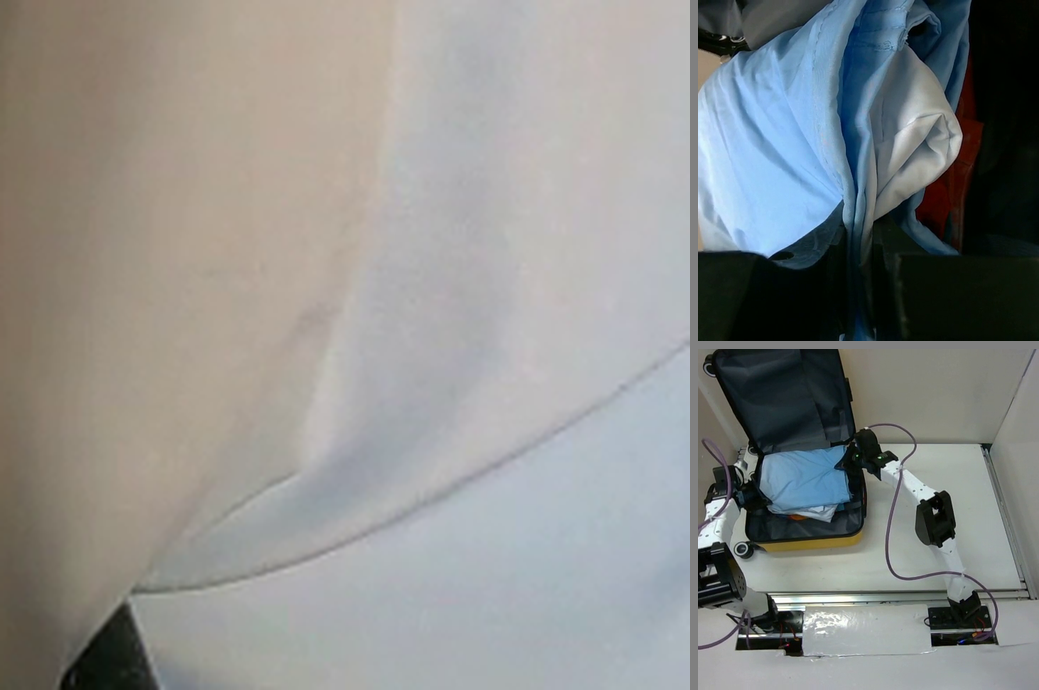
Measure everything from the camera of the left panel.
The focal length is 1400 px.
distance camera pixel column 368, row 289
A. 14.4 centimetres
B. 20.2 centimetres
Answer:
B.
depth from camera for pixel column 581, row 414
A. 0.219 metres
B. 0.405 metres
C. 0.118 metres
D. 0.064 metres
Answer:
A.
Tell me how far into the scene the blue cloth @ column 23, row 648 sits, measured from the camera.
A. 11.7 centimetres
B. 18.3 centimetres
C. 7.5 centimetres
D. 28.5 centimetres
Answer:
A.
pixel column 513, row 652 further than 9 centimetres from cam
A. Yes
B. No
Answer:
A.
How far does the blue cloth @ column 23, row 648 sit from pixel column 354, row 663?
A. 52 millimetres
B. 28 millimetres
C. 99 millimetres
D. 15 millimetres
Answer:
C.
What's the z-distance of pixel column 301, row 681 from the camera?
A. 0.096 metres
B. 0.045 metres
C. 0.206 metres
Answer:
C.
